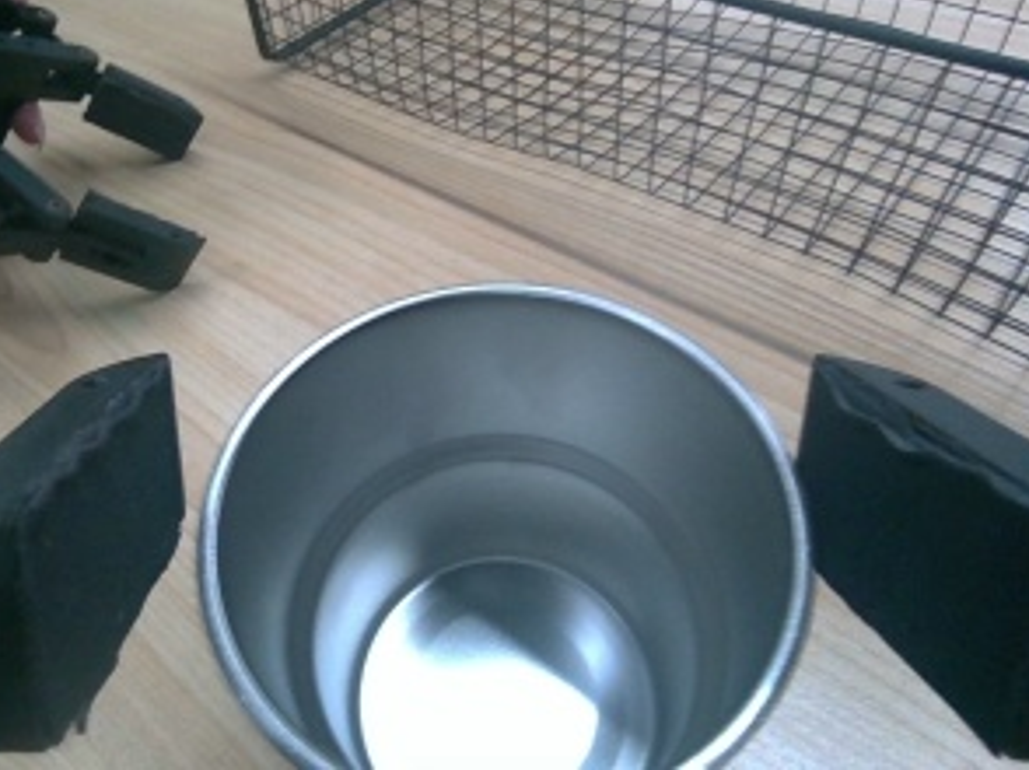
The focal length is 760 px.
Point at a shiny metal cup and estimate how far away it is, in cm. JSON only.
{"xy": [505, 554], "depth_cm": 15.7}
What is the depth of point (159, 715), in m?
0.166
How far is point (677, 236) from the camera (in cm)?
24.9
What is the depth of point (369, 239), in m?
0.265
